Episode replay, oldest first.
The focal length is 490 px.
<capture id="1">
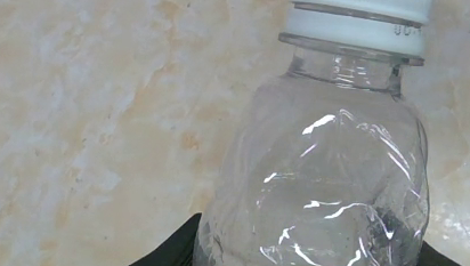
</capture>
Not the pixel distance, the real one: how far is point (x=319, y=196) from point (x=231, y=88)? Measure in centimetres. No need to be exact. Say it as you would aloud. twenty-four centimetres
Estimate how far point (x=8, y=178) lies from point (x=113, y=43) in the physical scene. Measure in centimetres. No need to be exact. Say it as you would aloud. eleven centimetres
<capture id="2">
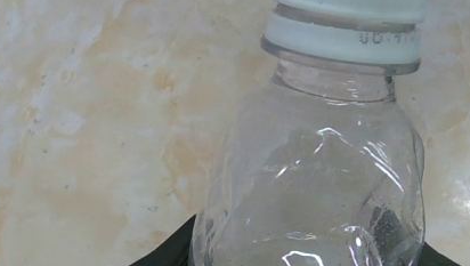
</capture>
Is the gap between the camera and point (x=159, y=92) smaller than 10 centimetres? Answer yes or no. no
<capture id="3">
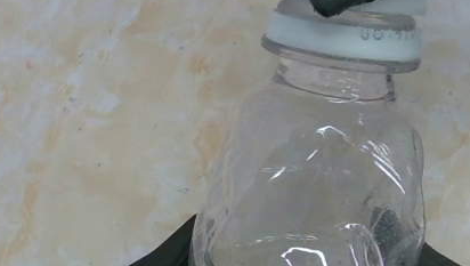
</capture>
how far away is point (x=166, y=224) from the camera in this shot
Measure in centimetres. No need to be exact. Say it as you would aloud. twenty-five centimetres
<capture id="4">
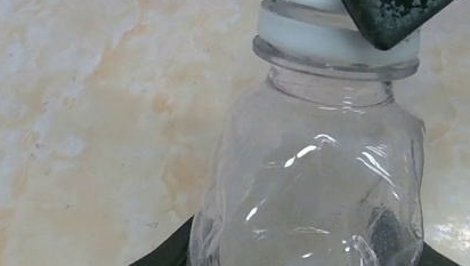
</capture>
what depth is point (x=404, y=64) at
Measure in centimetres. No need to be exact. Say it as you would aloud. nine centimetres
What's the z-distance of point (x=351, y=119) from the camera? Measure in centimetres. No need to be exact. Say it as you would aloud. nine centimetres
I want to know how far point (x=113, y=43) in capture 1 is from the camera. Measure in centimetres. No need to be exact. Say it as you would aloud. thirty-seven centimetres
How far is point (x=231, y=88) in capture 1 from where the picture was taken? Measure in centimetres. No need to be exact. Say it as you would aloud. thirty-two centimetres
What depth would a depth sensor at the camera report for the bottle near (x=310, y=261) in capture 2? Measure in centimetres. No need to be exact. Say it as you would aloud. nine centimetres
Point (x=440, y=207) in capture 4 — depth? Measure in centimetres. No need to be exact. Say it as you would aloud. twenty-three centimetres
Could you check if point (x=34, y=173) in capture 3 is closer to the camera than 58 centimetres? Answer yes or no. yes
